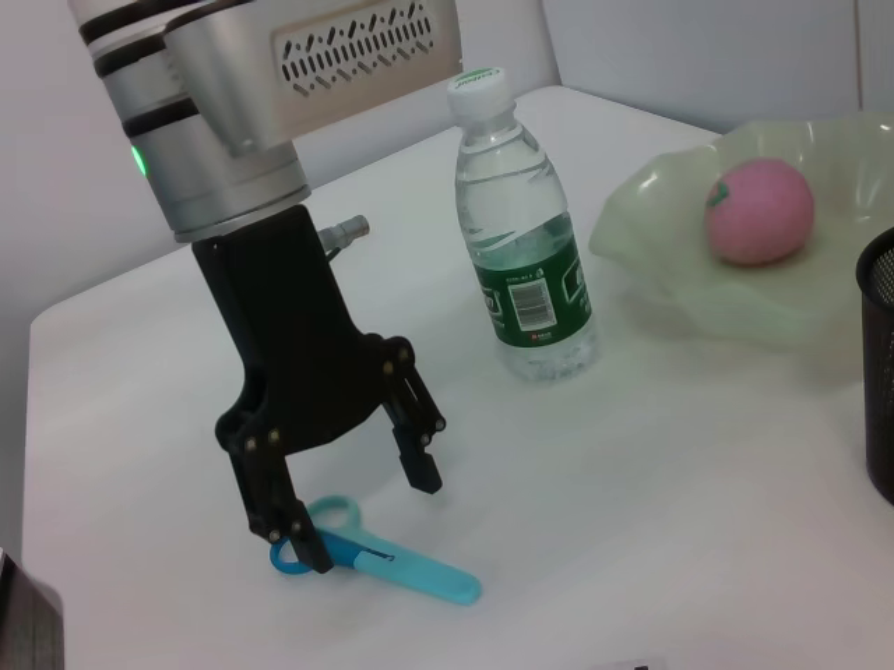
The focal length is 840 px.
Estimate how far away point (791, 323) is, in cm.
43.5
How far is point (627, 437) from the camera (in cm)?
44.4
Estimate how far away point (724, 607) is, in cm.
34.6
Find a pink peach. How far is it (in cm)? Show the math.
Pixel: (757, 210)
Opposite edges: (759, 159), (759, 265)
Apparent size = 265 - 159 = 106 px
Actual size ≈ 6.5 cm
Distance = focal length · actual size / apparent size = 840 · 6.5 / 106 = 51.5 cm
